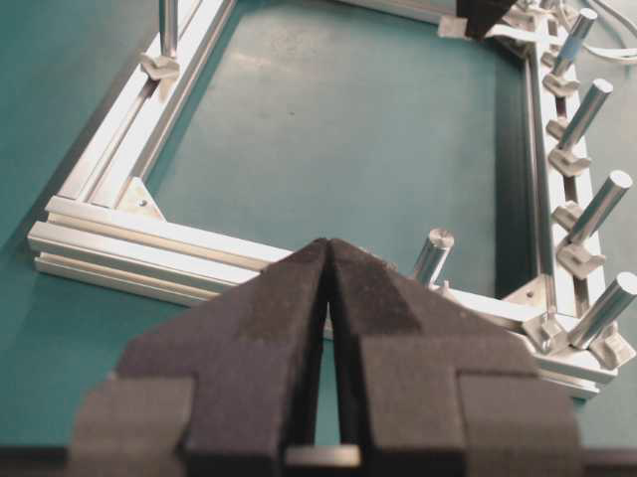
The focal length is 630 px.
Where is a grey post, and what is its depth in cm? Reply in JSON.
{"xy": [620, 293], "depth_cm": 28.1}
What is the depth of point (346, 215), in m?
0.389
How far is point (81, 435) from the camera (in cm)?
7.0
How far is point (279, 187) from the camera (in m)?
0.395
